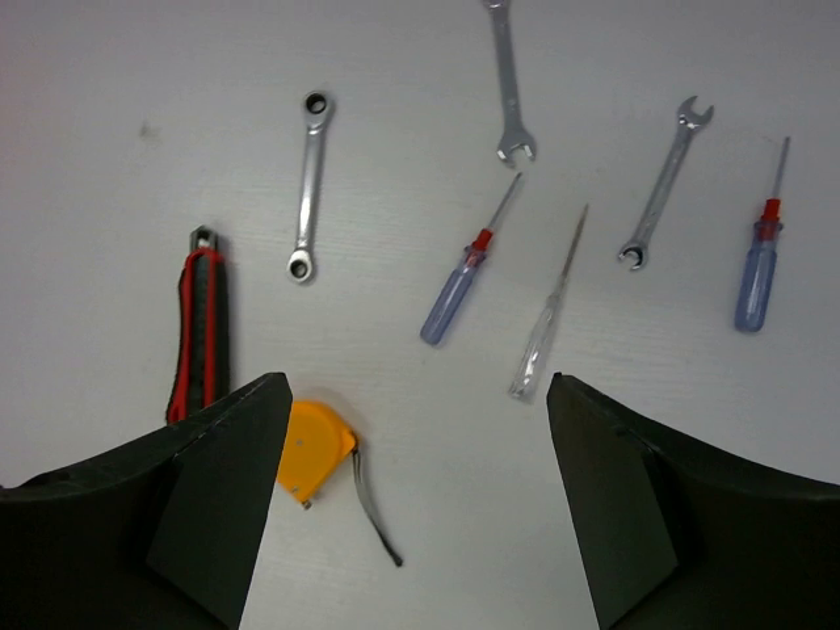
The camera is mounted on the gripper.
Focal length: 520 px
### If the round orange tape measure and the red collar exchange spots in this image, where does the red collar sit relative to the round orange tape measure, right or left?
left

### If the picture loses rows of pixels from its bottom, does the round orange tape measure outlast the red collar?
no

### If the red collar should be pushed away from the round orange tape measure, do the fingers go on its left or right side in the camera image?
left

